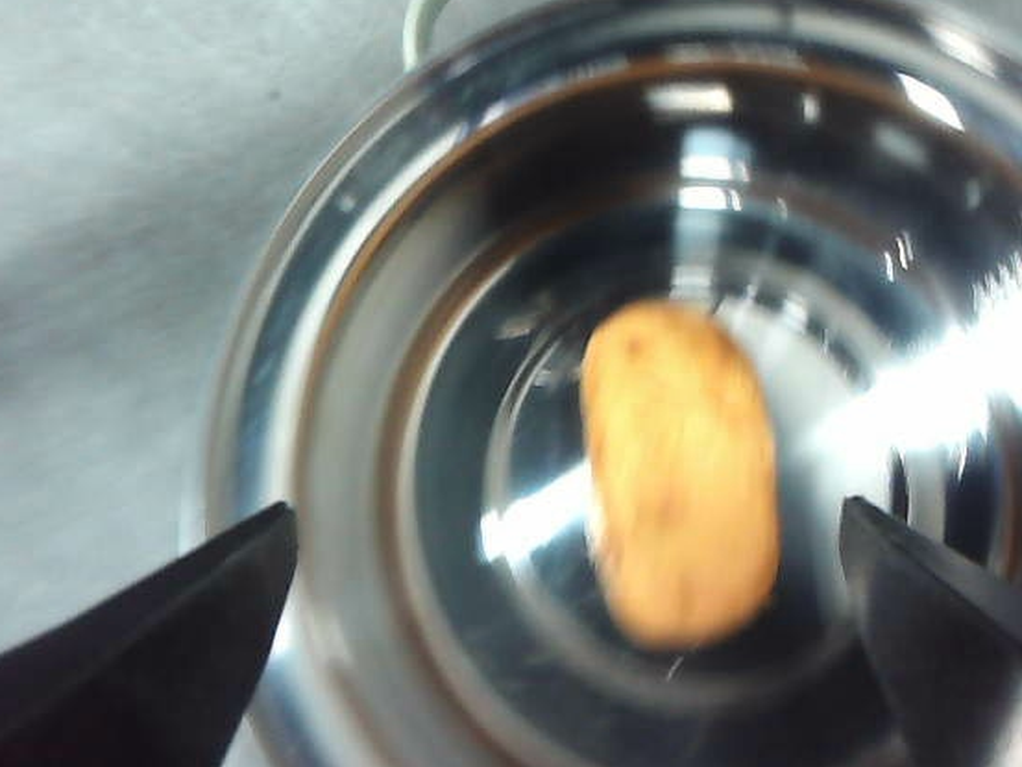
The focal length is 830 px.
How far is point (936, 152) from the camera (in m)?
0.203
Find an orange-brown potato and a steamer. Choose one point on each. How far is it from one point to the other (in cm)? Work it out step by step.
Orange-brown potato: pixel (681, 474), depth ≈ 21.8 cm
Steamer: pixel (383, 348), depth ≈ 22.8 cm
Offset in the image plane ≈ 8.6 cm
Depth offset = 22.8 − 21.8 = 1.0 cm
Distance = √(offset in the image plane² + depth offset²) = √(8.6² + 1.0²) = 8.7 cm
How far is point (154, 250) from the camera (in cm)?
35.6
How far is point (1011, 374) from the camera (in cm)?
21.7
